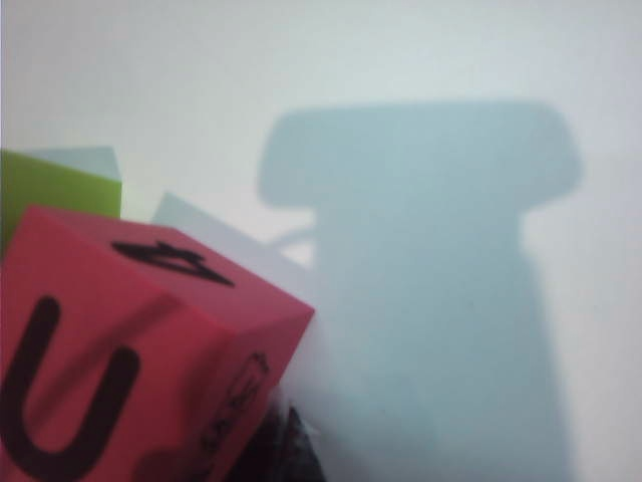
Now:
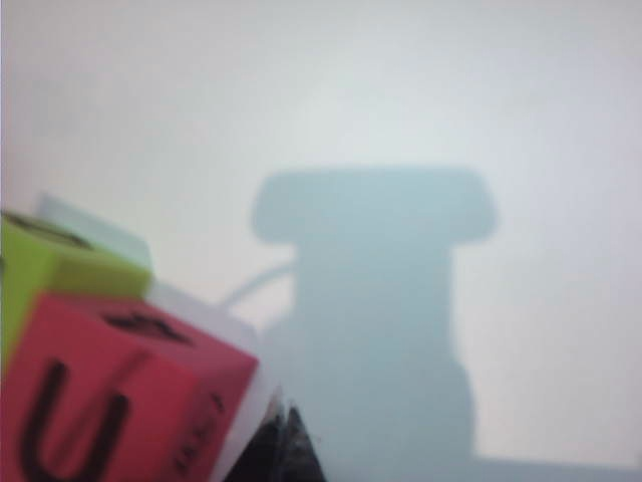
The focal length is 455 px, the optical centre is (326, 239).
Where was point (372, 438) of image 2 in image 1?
[401, 391]
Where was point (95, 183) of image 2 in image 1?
[71, 98]
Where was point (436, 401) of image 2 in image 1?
[482, 347]
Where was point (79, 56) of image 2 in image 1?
out of view
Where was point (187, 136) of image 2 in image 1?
[170, 32]
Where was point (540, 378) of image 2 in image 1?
[620, 318]
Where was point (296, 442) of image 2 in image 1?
on the gripper
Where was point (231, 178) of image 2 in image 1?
[224, 81]
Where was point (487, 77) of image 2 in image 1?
out of view
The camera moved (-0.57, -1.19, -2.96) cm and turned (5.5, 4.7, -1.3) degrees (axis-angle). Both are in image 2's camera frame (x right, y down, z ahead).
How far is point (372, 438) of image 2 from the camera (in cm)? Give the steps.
Match in image 1: (401, 391)
Lens distortion: small
Corrected for the turn = (401, 391) rotated by (-5.5, -4.7, 1.3) degrees = (361, 441)
Parallax in x = 361 - 372 = -11 px
Pixels from centre = 361 - 326 = 35 px
Depth = (focal length · move right - pixels from centre · move ahead) / parallax = (455 · (-0.57) - 35 · (-2.96)) / (-11) = (-259.35 - (-103.6)) / (-11) = -155.75 / (-11) = 14.2 cm
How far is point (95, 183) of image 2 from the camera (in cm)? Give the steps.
Match in image 1: (71, 98)
Lens distortion: small
Corrected for the turn = (71, 98) rotated by (-5.5, -4.7, 1.3) degrees = (30, 133)
Parallax in x = 30 - 95 = -65 px
Pixels from centre = 30 - 326 = -296 px
Depth = (focal length · move right - pixels from centre · move ahead) / parallax = (455 · (-0.57) - (-296) · (-2.96)) / (-65) = (-259.35 - 876.16) / (-65) = -1135.51 / (-65) = 17.5 cm
